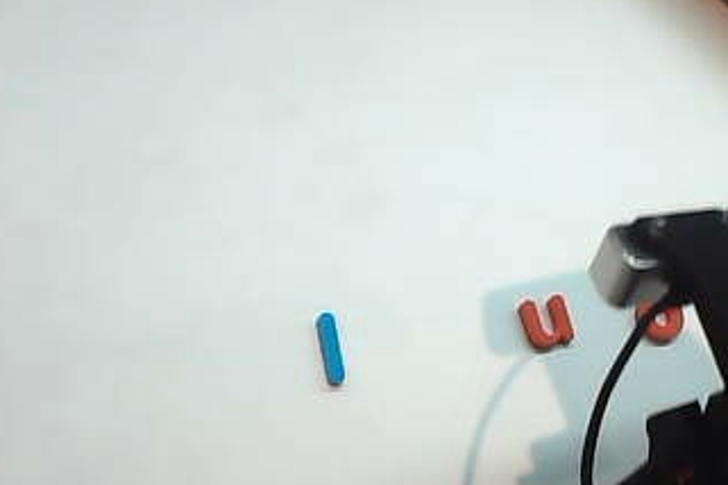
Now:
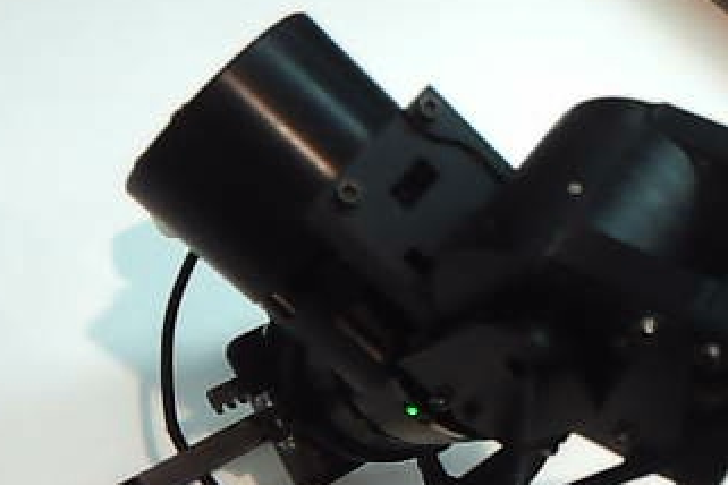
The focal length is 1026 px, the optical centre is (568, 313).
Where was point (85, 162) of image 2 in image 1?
[79, 130]
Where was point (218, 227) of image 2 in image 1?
moved
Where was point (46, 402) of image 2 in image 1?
[31, 371]
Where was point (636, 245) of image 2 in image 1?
moved
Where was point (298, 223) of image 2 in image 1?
moved
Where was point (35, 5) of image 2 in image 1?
out of view
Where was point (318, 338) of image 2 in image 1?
moved
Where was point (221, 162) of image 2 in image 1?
moved
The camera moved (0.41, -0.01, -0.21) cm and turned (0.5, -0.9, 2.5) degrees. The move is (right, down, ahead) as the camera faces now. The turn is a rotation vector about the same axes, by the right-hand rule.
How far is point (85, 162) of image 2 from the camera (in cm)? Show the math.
Match in image 1: (79, 130)
Lens distortion: small
Corrected for the turn = (79, 130) rotated by (-0.5, 0.9, -2.5) degrees = (92, 161)
Shift in x = 92 - 85 = 7 px, too small to triangulate
Depth ≈ 44.6 cm
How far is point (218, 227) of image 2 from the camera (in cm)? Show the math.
Match in image 1: it moved, so can't triangulate
Depth ≈ 24.8 cm
